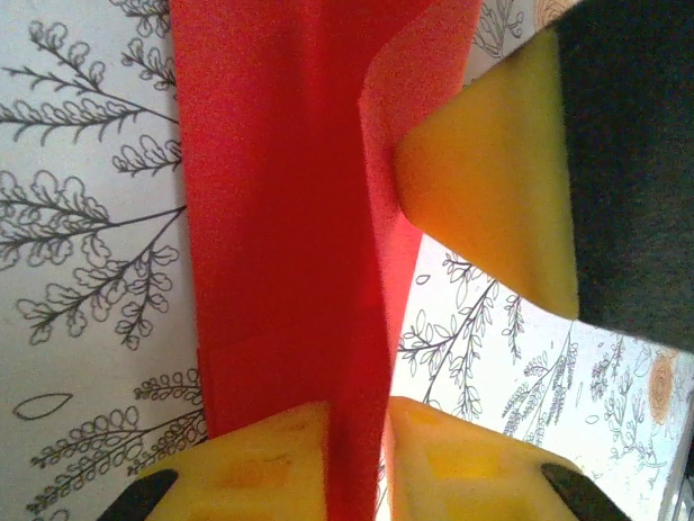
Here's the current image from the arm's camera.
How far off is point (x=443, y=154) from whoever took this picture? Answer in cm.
6.8 centimetres
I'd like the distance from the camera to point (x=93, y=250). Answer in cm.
7.0 centimetres
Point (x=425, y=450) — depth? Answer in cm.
6.9 centimetres
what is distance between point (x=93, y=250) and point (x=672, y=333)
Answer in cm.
8.2 centimetres
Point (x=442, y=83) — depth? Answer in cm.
11.2 centimetres
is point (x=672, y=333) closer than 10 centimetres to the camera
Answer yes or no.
Yes
